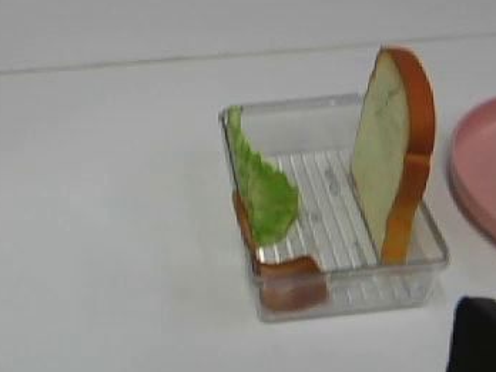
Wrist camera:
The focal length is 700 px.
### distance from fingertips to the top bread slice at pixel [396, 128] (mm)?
383

